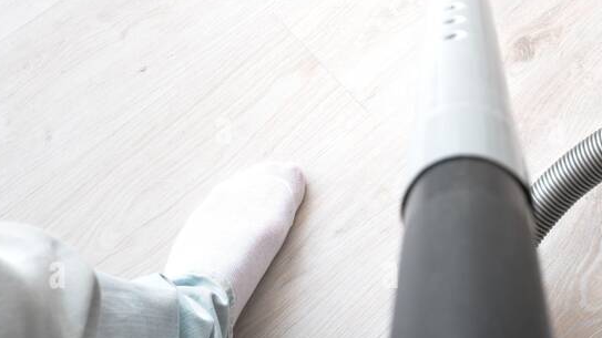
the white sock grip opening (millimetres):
96
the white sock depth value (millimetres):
1159
